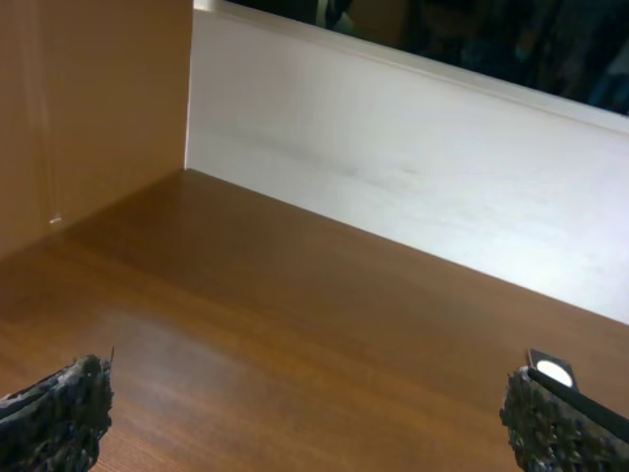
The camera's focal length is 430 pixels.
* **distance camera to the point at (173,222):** 826 millimetres
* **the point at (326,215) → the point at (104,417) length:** 922 millimetres
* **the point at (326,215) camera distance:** 1009 millimetres
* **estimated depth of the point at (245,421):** 488 millimetres
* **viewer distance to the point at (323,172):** 968 millimetres
